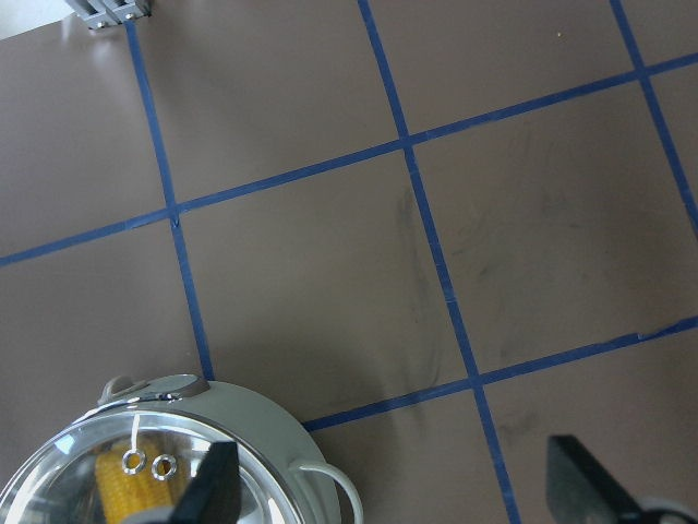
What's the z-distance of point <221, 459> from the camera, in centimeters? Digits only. 13.1
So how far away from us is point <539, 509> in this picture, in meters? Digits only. 0.448
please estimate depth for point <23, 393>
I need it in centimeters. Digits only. 49.7
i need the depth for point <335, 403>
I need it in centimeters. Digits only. 47.3
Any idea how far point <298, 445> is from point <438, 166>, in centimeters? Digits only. 28.5
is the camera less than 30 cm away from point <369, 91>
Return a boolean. False
